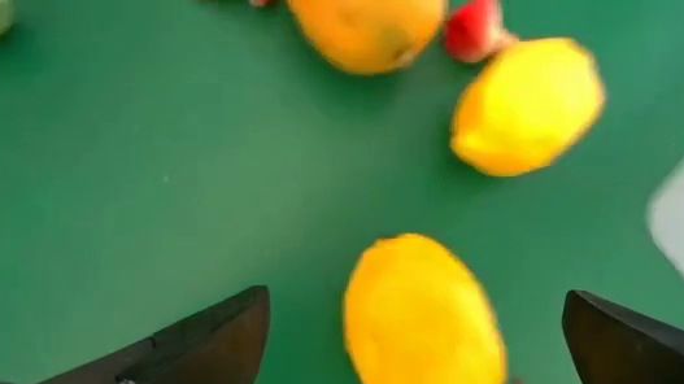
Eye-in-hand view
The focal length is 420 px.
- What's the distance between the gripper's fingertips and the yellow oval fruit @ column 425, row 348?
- 2.3 centimeters
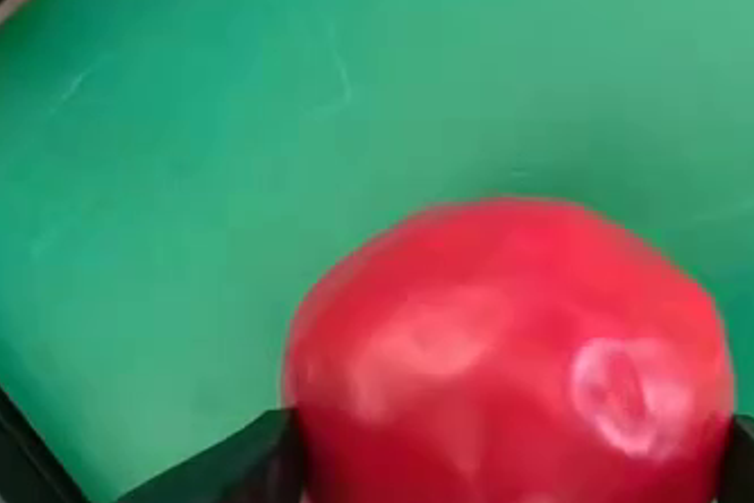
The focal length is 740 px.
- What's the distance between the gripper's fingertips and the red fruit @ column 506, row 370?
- 2.3 centimeters
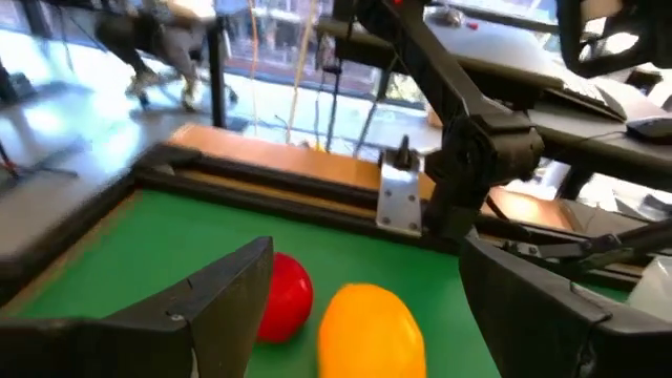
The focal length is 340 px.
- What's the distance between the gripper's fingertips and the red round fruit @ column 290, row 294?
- 15.7 centimeters
